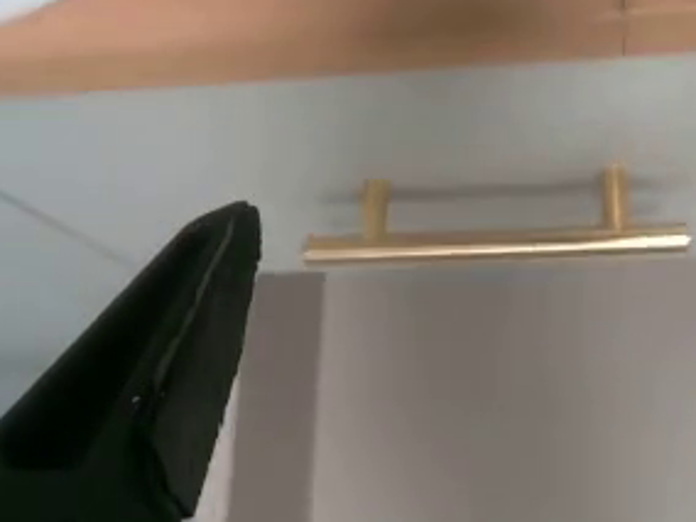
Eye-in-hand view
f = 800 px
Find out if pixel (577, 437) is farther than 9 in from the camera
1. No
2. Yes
2
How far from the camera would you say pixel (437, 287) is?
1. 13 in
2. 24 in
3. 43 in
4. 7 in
2
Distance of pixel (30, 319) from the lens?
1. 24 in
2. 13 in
1
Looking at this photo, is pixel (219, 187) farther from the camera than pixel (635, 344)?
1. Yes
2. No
2
